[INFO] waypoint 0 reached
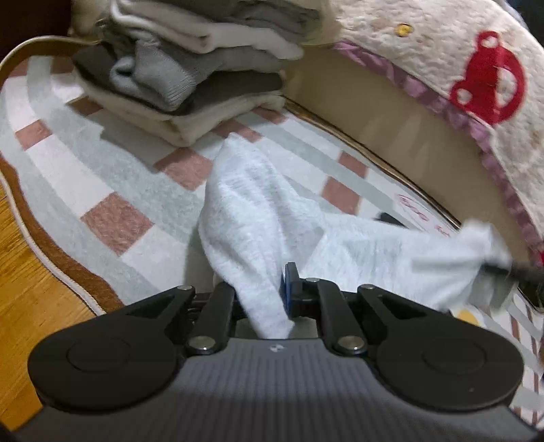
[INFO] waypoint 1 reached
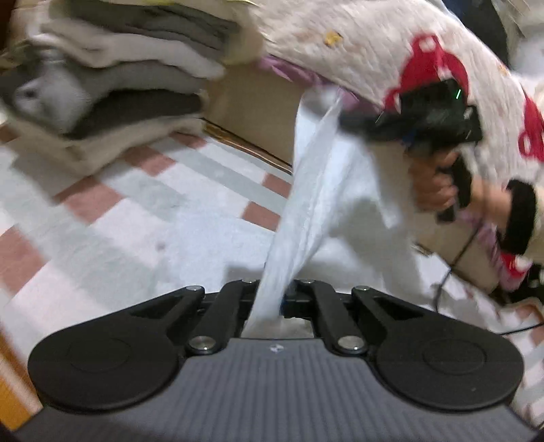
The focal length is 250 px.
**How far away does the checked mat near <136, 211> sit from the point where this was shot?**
Approximately 270 mm.

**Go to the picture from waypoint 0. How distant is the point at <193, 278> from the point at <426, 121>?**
Approximately 576 mm.

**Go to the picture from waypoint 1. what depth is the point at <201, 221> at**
Approximately 310 mm.

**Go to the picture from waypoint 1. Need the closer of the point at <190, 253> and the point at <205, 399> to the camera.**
The point at <205, 399>.

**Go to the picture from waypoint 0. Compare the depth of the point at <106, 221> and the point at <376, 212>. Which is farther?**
The point at <376, 212>.

